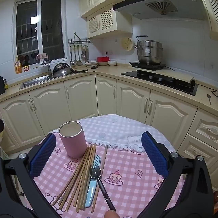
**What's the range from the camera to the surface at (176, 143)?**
72.3 centimetres from the camera.

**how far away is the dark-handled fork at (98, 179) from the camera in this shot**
The dark-handled fork at (98, 179) sits about 26.6 centimetres away.

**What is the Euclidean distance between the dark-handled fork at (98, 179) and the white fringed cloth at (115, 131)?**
That's roughly 23.2 centimetres.

